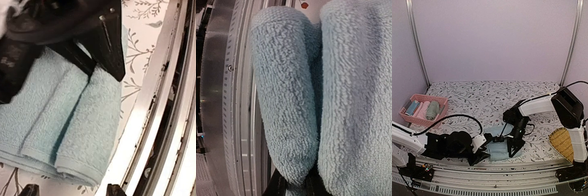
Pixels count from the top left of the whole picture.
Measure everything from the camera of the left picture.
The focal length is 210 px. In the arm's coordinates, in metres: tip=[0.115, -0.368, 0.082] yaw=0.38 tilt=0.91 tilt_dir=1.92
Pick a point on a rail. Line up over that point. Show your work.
Rail: at (183, 98)
Going straight down, the gripper lands at: (69, 189)
Offset right in the picture: about 0.123 m
Offset up in the picture: about 0.085 m
Picture right, in the arm's axes = (cos(yaw), sin(yaw)) = (cos(0.38), sin(0.38)) = (0.929, 0.371)
Picture up, in the arm's axes = (-sin(yaw), cos(yaw)) = (-0.371, 0.929)
Move = offset right * picture right + offset up * picture up = 0.123 * (0.929, 0.371) + 0.085 * (-0.371, 0.929) = (0.083, 0.125) m
New position = tip + move = (0.115, -0.368) + (0.083, 0.125) = (0.198, -0.243) m
Distance to move = sqrt(0.083^2 + 0.125^2) = 0.150 m
Lined up to begin with (within 0.02 m)? 0.150 >= 0.02, so no
